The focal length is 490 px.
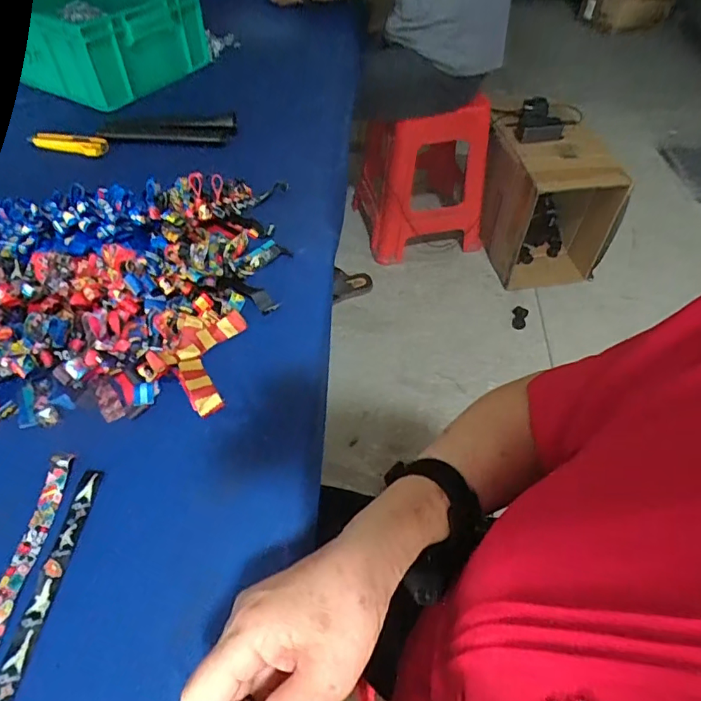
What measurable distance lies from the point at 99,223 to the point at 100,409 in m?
0.292

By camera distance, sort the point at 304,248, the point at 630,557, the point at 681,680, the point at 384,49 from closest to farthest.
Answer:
the point at 681,680
the point at 630,557
the point at 304,248
the point at 384,49

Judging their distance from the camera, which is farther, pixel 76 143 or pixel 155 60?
pixel 155 60

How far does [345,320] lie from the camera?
1554 mm

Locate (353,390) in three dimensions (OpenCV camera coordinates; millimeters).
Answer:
(8, 111, 1346)

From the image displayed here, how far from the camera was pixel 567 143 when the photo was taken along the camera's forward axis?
144.9cm

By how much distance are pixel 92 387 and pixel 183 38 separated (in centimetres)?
83.0

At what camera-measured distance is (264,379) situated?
0.536 meters

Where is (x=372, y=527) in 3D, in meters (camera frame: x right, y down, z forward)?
(0.014, 0.113, 0.309)

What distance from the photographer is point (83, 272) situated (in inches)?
23.63

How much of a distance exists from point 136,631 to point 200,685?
159 millimetres

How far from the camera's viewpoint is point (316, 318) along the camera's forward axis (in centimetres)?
60.7

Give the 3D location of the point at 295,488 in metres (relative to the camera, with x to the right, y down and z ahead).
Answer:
(-0.053, 0.134, 0.472)

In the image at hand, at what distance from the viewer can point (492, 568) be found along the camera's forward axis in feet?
0.827

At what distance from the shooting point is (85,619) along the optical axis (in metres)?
0.384

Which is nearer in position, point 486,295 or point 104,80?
point 104,80

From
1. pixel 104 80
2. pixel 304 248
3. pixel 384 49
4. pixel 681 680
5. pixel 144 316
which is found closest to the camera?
pixel 681 680

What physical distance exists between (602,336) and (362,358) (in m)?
0.777

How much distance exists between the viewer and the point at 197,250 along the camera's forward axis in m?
0.600

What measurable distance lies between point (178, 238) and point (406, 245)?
3.816 feet

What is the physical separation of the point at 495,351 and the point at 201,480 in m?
1.190

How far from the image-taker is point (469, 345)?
150.0cm

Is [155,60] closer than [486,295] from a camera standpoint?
Yes
